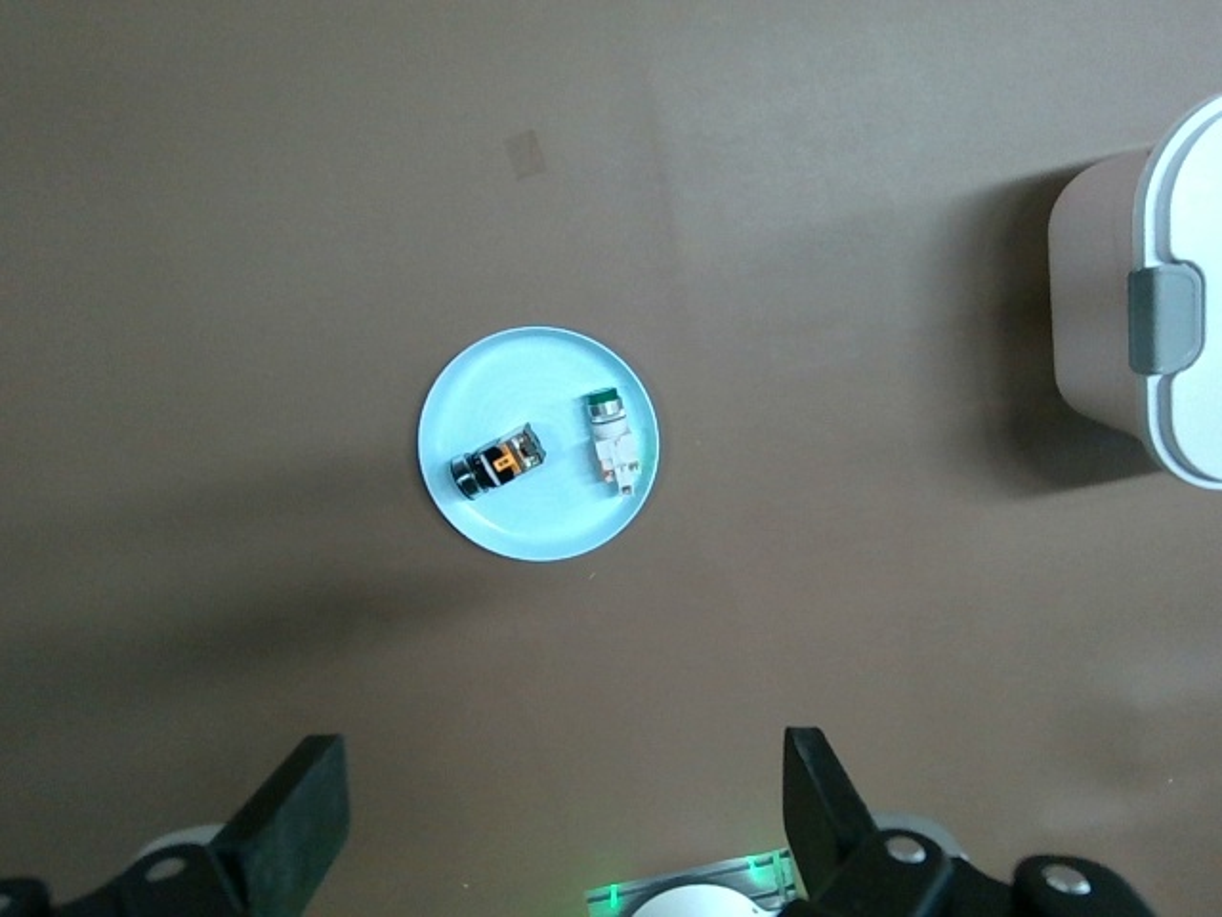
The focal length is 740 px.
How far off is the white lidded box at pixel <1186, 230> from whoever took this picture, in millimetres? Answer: 423 mm
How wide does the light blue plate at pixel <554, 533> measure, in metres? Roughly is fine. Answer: 0.19 m
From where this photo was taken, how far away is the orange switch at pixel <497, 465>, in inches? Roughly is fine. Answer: 22 in
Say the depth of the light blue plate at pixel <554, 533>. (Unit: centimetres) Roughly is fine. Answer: 60 cm
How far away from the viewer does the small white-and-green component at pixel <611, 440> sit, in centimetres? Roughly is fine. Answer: 56 cm
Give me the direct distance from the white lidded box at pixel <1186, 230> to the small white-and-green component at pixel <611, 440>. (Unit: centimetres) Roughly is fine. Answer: 38 cm
